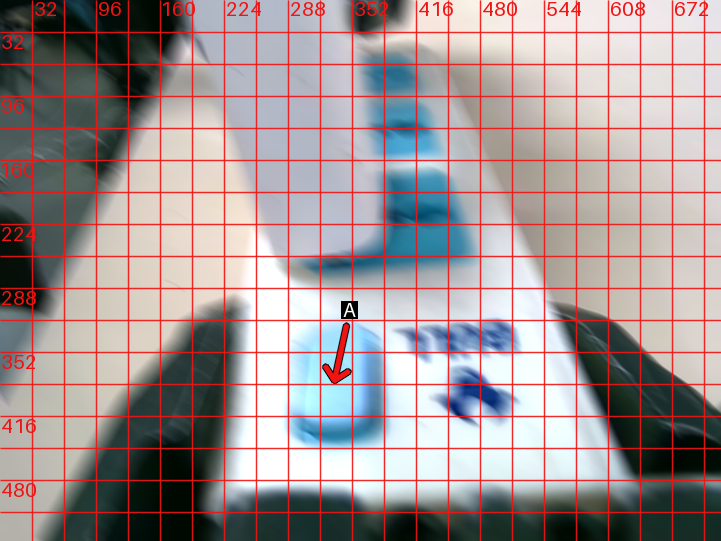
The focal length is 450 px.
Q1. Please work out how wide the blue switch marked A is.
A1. 1.3 centimetres

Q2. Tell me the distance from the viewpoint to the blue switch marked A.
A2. 6.6 centimetres

